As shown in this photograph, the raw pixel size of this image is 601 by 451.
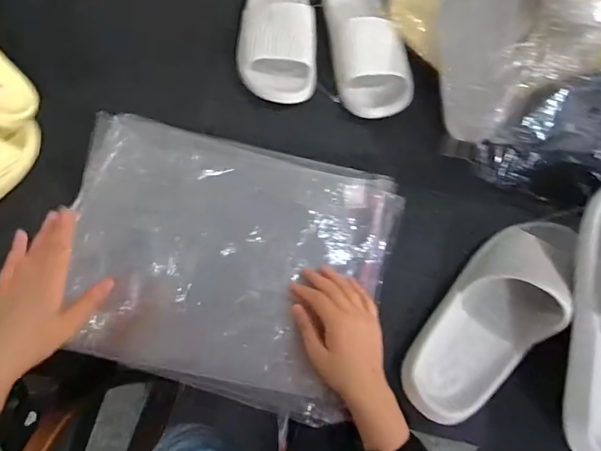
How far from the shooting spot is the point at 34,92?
1.800 feet

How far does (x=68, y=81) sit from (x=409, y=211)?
72.2 centimetres

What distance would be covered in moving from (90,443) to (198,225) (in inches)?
37.21

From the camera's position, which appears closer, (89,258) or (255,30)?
(89,258)

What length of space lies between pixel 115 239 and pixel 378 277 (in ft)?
1.08

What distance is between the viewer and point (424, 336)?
0.47m

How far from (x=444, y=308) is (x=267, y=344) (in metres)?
0.21

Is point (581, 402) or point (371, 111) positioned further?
point (371, 111)

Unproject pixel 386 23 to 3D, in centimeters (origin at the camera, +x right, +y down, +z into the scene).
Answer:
(13.3, -31.2, 63.6)

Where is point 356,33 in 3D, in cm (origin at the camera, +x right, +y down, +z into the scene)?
(8.4, -28.8, 61.9)

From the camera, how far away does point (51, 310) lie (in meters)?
0.39

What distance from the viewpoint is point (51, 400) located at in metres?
0.42

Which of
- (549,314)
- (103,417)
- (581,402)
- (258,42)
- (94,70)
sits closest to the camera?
(581,402)

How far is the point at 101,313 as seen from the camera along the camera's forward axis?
0.47m

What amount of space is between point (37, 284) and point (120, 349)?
11.9cm

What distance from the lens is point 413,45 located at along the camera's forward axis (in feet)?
2.06

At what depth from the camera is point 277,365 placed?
0.46 meters

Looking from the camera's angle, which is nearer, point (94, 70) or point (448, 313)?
point (448, 313)

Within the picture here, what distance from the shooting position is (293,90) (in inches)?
24.25

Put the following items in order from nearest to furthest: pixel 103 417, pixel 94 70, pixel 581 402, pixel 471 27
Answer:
pixel 581 402 < pixel 471 27 < pixel 94 70 < pixel 103 417

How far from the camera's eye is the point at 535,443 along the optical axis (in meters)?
0.74

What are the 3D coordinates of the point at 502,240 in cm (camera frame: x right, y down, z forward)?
(24.5, 1.8, 50.1)

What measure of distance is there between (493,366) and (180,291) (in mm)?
363
